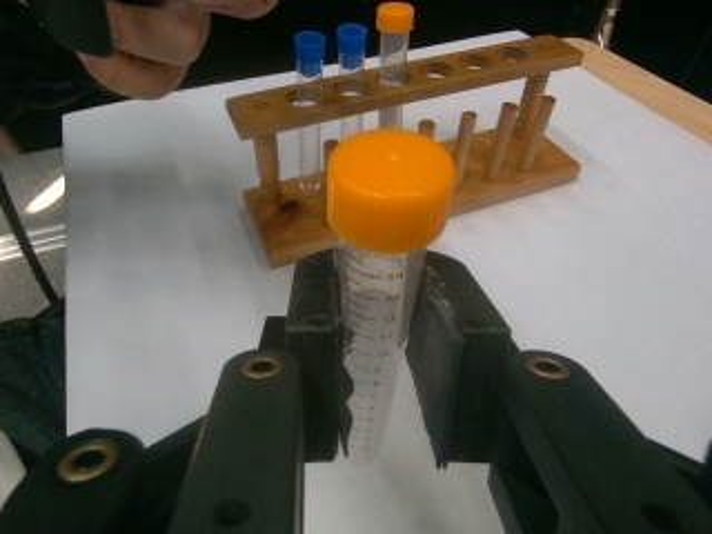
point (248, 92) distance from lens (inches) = 18
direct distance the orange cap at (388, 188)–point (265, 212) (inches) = 11
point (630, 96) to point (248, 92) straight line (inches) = 15
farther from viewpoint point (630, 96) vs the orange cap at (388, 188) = point (630, 96)
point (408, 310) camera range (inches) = 3
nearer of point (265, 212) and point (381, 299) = point (381, 299)
